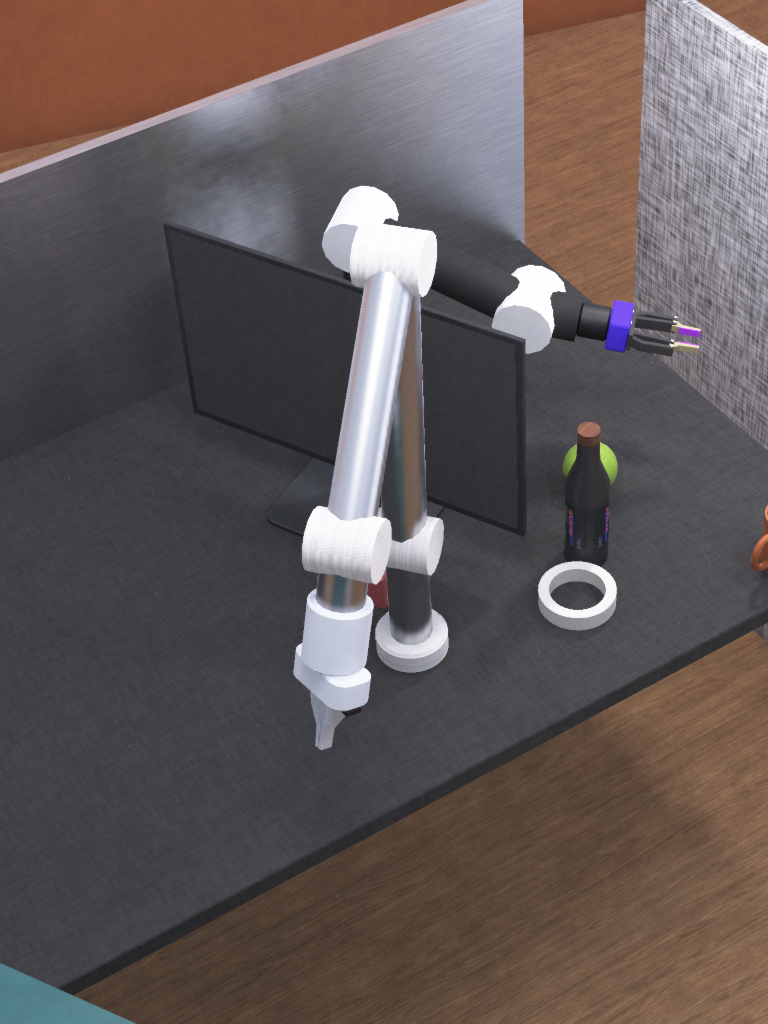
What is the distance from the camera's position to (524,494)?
256.4 cm

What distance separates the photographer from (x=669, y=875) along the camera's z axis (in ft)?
10.617

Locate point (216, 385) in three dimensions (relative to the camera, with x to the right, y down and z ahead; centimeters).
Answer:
(-23.7, -17.9, 276.5)

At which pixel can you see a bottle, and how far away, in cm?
[587, 501], 258.0 cm

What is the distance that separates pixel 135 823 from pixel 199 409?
677 mm

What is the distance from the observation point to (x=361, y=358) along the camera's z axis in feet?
7.008

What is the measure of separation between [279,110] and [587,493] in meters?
0.726

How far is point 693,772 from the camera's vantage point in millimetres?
3386

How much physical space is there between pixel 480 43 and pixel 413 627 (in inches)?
37.34

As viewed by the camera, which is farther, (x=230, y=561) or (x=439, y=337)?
(x=230, y=561)

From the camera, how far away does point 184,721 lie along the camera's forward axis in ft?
8.257

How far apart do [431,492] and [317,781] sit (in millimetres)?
450

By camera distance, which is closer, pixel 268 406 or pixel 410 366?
pixel 410 366

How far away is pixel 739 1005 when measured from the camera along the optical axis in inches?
120.26

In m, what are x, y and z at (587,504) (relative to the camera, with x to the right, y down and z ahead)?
(0.269, -0.010, 2.583)

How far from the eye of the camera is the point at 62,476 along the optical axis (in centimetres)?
286.6

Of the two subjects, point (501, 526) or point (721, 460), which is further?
point (721, 460)

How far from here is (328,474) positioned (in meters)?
2.823
